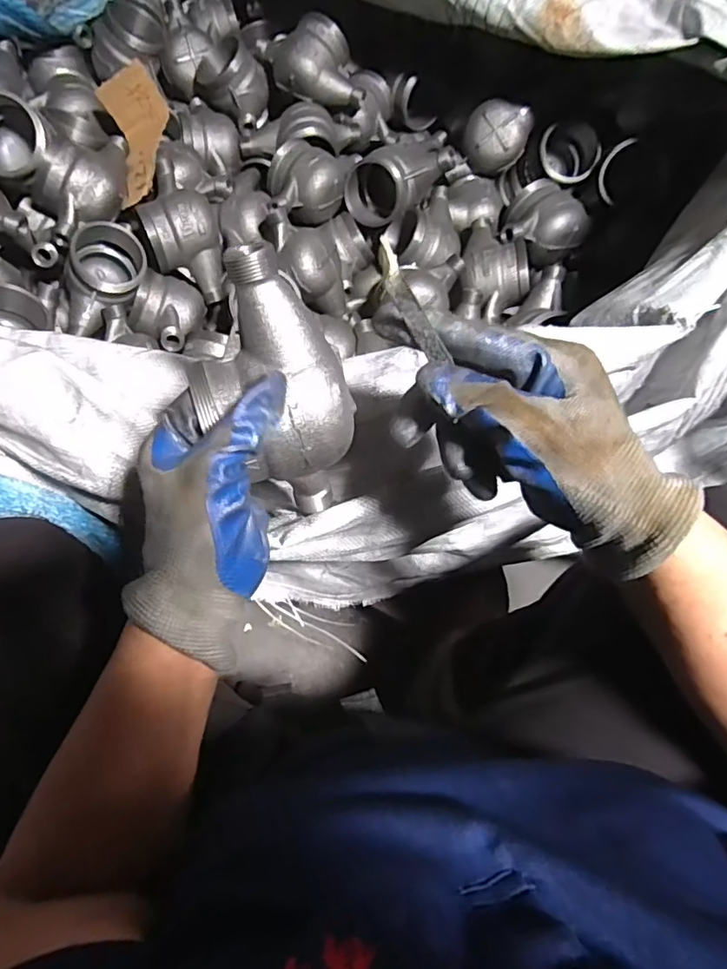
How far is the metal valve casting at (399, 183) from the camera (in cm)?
67.3
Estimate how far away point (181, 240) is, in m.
0.606
